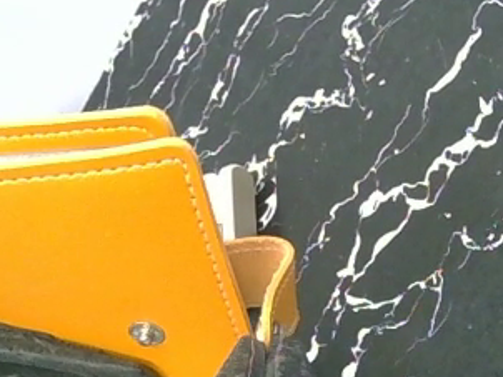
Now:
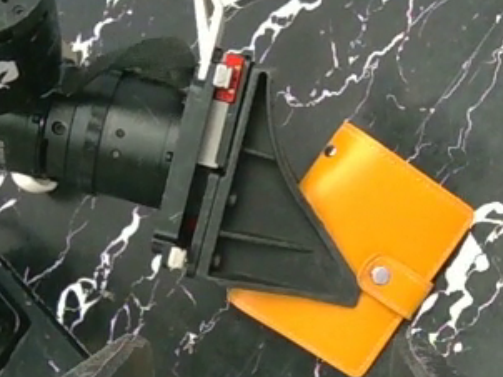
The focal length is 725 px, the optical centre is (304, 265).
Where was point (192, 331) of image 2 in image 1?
out of view
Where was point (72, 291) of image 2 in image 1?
out of view
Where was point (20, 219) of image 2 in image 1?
hidden
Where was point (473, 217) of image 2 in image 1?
out of view
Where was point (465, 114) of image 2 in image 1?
out of view
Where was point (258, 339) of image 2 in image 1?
out of view
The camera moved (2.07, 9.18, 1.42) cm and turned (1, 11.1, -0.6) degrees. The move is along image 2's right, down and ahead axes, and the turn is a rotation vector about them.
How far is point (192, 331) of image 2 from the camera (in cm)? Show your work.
Match in image 1: out of view, so can't triangulate
Estimated depth ≈ 42.7 cm
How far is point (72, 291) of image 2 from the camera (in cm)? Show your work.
Match in image 1: out of view, so can't triangulate
Estimated depth ≈ 47.5 cm
